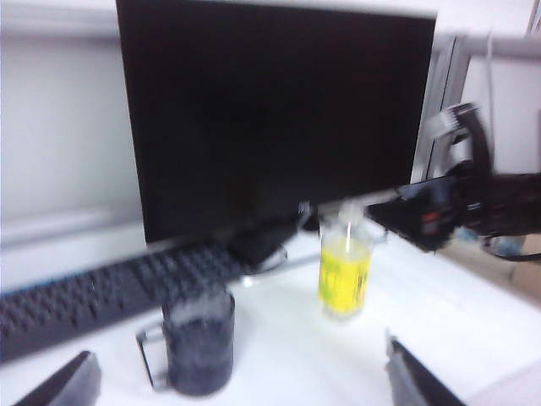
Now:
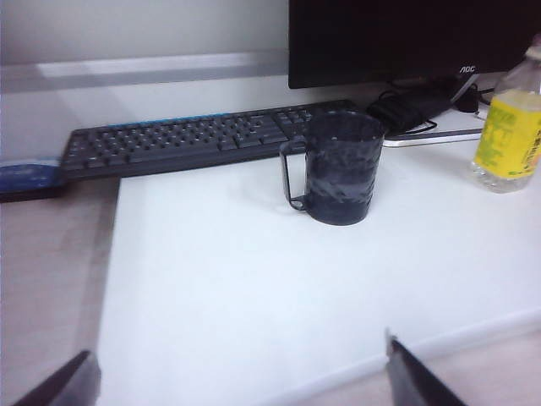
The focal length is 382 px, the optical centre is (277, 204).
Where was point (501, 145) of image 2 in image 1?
[334, 287]
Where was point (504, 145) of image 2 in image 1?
[336, 287]
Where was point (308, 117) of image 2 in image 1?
[171, 265]
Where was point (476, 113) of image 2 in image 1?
[318, 235]
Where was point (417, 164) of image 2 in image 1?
[273, 302]
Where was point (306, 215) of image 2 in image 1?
[172, 392]
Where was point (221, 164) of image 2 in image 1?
[77, 339]
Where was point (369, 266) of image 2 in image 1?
out of view
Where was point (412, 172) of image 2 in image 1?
[270, 313]
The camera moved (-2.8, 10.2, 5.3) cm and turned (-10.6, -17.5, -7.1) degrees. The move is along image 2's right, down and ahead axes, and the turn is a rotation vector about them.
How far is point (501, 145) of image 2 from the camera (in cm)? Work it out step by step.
In image 1: (334, 287)
Lens distortion: small
Without the rotation = (334, 287) rotated by (10.6, 17.5, 7.1) degrees = (452, 233)
Shift in y = 233 - 145 = 88 px
Pixels from centre = 233 - 204 = 29 px
Depth = (focal length · move down - pixels from centre · move ahead) / shift = (382 · 10.2 - 29 · 5.3) / 88 = (3896.4 - 153.7) / 88 = 3742.7 / 88 = 42.5 cm
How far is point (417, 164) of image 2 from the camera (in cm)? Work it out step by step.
In image 1: (273, 302)
Lens distortion: small
Without the rotation = (273, 302) rotated by (10.6, 17.5, 7.1) degrees = (383, 237)
Shift in y = 237 - 164 = 73 px
Pixels from centre = 237 - 204 = 33 px
Depth = (focal length · move down - pixels from centre · move ahead) / shift = (382 · 10.2 - 33 · 5.3) / 73 = (3896.4 - 174.9) / 73 = 3721.5 / 73 = 51.0 cm
